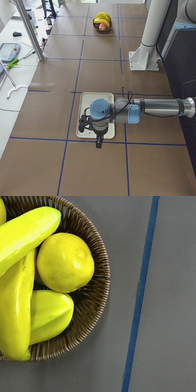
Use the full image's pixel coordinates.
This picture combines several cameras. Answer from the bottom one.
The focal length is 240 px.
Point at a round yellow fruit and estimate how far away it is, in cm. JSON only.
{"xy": [63, 261], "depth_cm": 28.5}
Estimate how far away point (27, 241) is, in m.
0.257
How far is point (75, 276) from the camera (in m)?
0.290
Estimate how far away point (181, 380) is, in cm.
36.2
